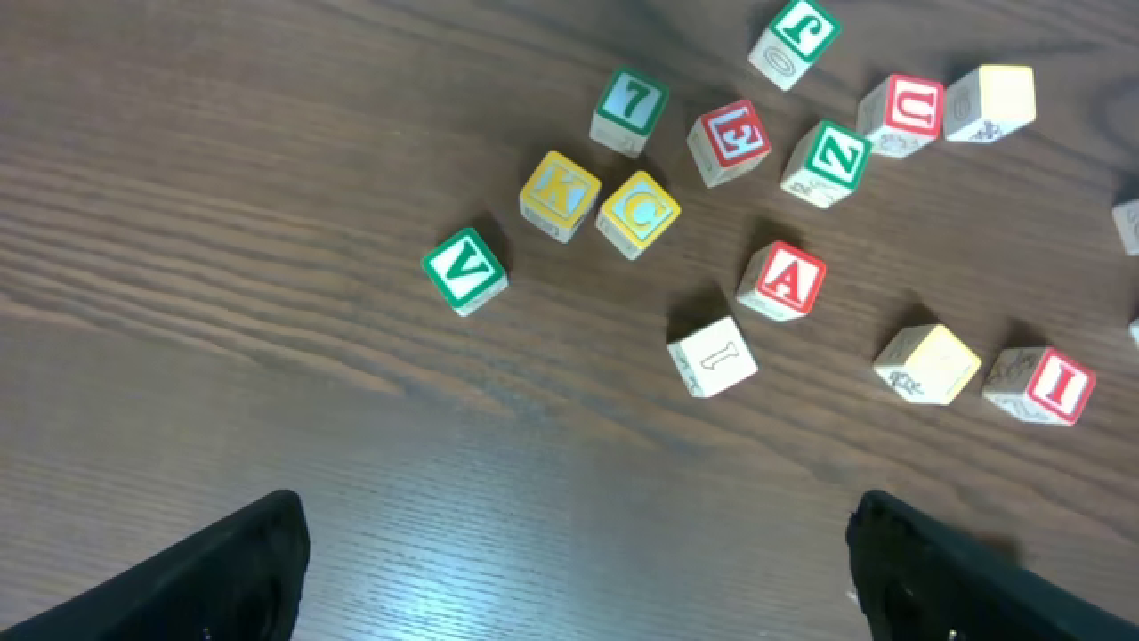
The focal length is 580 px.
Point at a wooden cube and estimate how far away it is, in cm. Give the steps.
Position in the image: (928, 364)
Opposite edges: (899, 394), (954, 335)
Apparent size = sqrt((954 - 899)^2 + (394 - 335)^2) = 81 px
True size: about 4.0 cm
Depth = focal length * true size / apparent size = 580 * 4.0 / 81 = 28.6 cm
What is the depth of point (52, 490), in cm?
27.9
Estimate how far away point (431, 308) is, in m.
0.301
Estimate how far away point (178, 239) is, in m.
0.296
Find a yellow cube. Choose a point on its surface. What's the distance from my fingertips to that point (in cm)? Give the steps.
Where the fingertips would meet: at (568, 526), depth: about 9.5 cm
Yellow cube: at (638, 214), depth: about 28.3 cm
Forward = object depth - fingertip depth = 28.3 - 9.5 = 18.8 cm
Right of the fingertips: about 3.2 cm
Down from the fingertips: about -8.6 cm
Distance = sqrt(forward^2 + right^2 + down^2) = sqrt(18.8^2 + 3.2^2 + (-8.6)^2) = 20.9 cm
